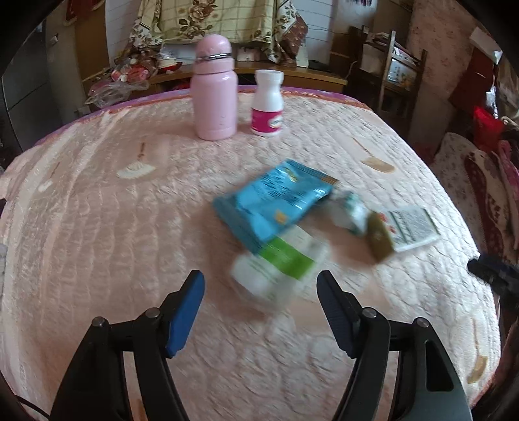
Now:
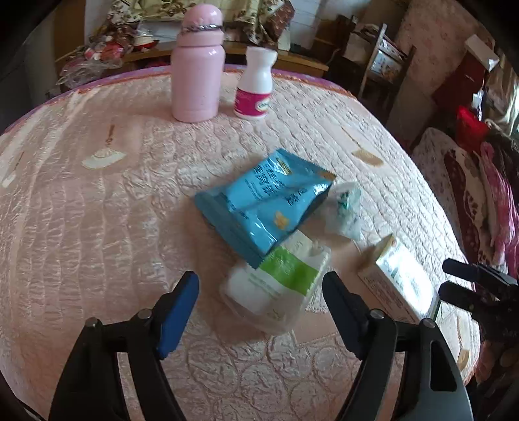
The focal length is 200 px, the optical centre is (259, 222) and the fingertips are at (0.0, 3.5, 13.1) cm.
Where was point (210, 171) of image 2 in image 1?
[227, 181]
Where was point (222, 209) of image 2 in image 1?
[233, 209]
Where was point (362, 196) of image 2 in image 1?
[368, 199]
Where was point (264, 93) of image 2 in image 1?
[275, 111]
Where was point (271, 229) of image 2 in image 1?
[272, 224]
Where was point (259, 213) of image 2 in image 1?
[262, 211]
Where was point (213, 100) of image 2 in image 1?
[231, 120]
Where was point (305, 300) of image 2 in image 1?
[302, 286]
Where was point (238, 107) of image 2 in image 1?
[254, 125]
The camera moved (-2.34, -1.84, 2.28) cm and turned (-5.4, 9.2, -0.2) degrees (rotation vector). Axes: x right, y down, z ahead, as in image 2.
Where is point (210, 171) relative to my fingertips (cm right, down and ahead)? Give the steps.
Match in image 1: (227, 181)
Lens distortion: too large to triangulate
Estimated depth ≈ 19.4 cm
Right of the camera ≈ -5.0 cm
Down from the camera ≈ -5.2 cm
From the fingertips = (right, down, depth) - fingertips = (-5.0, -5.2, 19.4) - (0.0, 3.5, 13.1) = (-5.0, -8.7, 6.3) cm
Between the fingers? no
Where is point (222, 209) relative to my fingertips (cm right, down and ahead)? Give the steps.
Match in image 1: (233, 209)
Lens distortion: small
Without the rotation = (233, 209) rotated by (5.4, -9.2, 0.2) degrees = (199, 189)
Disparity in x = 199 - 222 = -23 px
Pixels from centre = 199 - 259 = -60 px
Depth = (focal length × move right - pixels from centre × move ahead) / disparity = (200 × (-2.34) - (-60) × 2.28) / (-23) = (-468 - (-136.8)) / (-23) = -331.2 / (-23) = 14.4 cm
Right of the camera = (x - centre x) × depth / focal length = (222 - 259) × 14.4 / 200 = -2.7 cm
Down from the camera = (y - centre y) × depth / focal length = (209 - 222) × 14.4 / 200 = -0.9 cm
From the fingertips = (right, down, depth) - fingertips = (-2.7, -0.9, 14.4) - (0.0, 3.5, 13.1) = (-2.7, -4.4, 1.3) cm
Between the fingers? no
